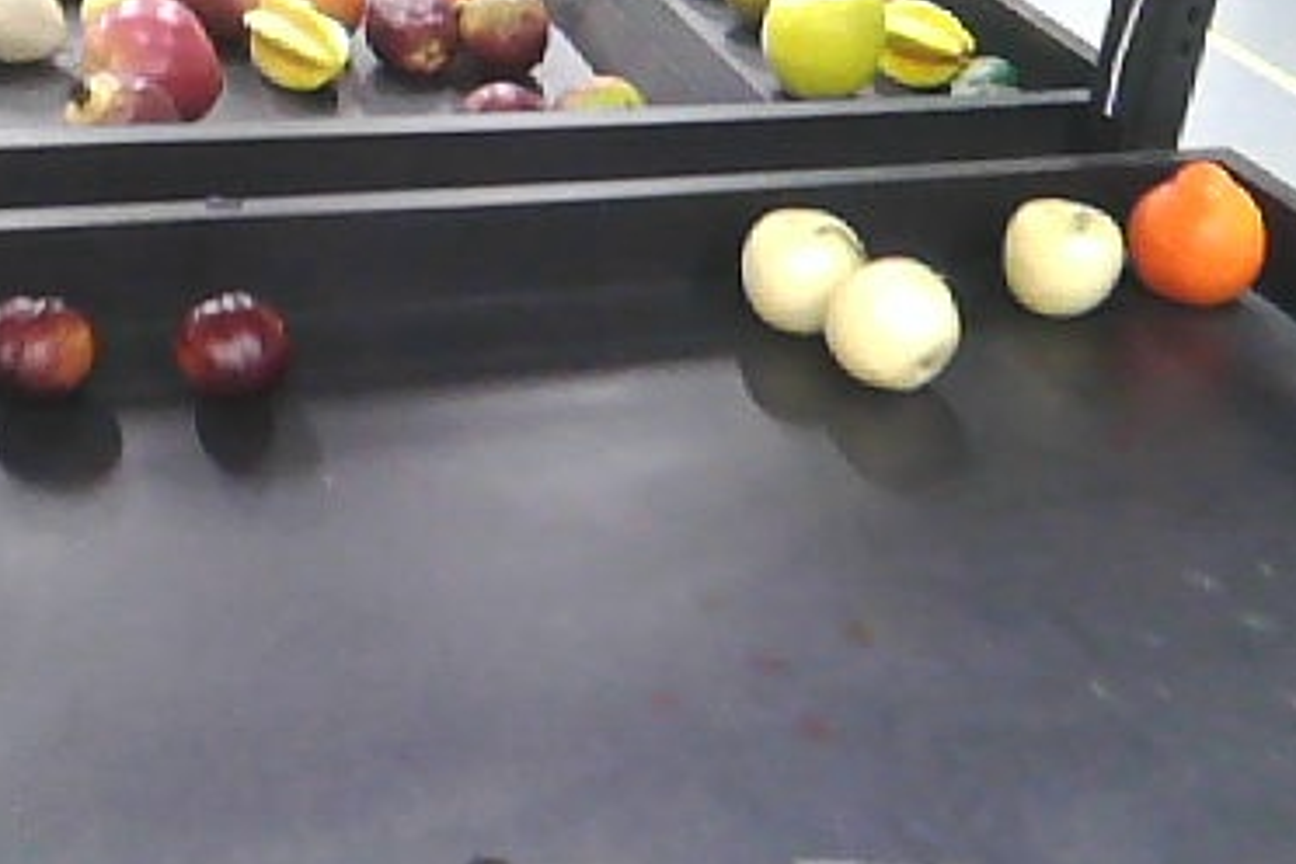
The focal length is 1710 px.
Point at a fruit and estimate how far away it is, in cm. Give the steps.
Position in the image: (1193, 228)
Edge pixels: (1149, 191), (1245, 287)
Apparent span = sqrt((1245 - 1149)^2 + (287 - 191)^2) = 136 px
Actual span ≈ 9.4 cm
Distance = focal length * actual span / apparent span = 1710 * 9.4 / 136 = 118.2 cm
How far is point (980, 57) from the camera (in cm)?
155.5
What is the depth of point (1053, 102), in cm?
132.7
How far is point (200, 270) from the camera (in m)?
1.052
